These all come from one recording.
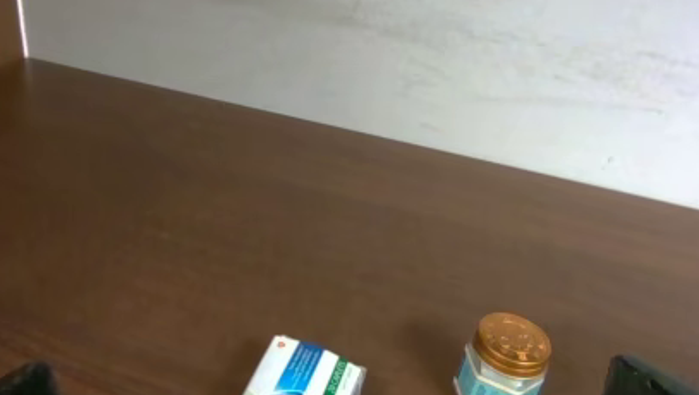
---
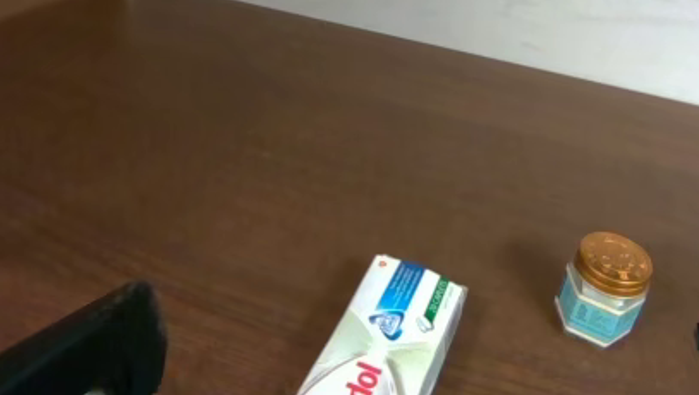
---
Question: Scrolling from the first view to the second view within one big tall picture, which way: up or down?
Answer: Down.

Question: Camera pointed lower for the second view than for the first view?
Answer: Yes.

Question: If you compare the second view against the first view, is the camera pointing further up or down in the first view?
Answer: Up.

